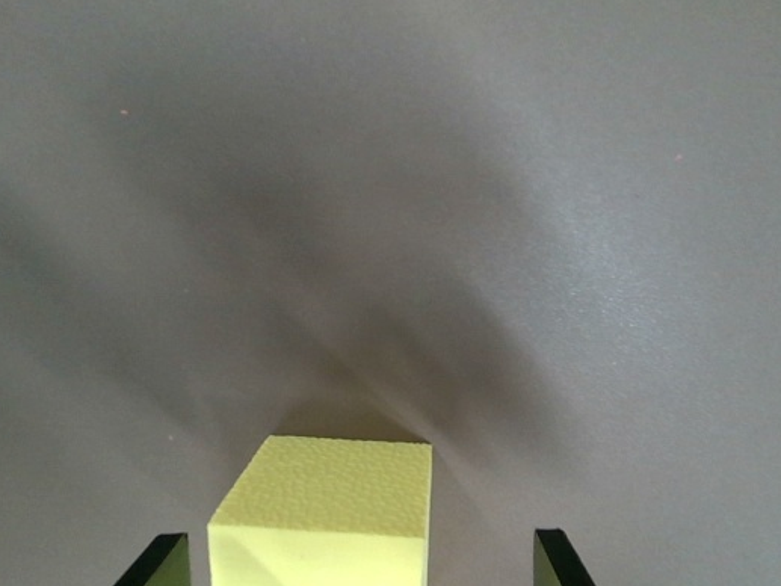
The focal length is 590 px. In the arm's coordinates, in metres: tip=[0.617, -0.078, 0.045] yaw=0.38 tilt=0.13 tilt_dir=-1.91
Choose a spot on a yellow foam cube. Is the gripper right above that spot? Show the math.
Yellow foam cube: pixel (325, 561)
Spot straight below the gripper: (362, 541)
Error right in the image: about -0.009 m
Error up in the image: about -0.001 m
Image right, in the arm's axes = (cos(yaw), sin(yaw)) = (cos(0.38), sin(0.38)) = (0.929, 0.371)
Image up, in the arm's axes = (-sin(yaw), cos(yaw)) = (-0.371, 0.929)
Move = error right * image right + error up * image up = -0.009 * (0.929, 0.371) + (-0.001) * (-0.371, 0.929) = (-0.008, -0.004) m
New position = tip + move = (0.617, -0.078) + (-0.008, -0.004) = (0.609, -0.082) m
Length of the move = sqrt((-0.008)^2 + (-0.004)^2) = 0.009 m
Lined up (within 0.02 m)? 0.009 < 0.02, so yes
